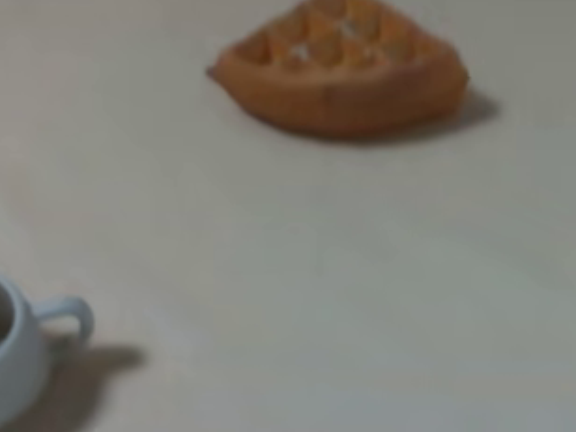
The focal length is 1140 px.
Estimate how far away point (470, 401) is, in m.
0.432
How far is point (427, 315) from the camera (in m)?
0.455
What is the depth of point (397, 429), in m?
0.425
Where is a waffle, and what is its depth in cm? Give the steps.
Position in the image: (341, 70)
Edges: (264, 26), (423, 122)
Size in the image = √((423 − 264)² + (122 − 26)²) = 186 px
Real size ≈ 8.1 cm
Depth = focal length × real size / size in the image = 1140 × 8.1 / 186 = 49.6 cm
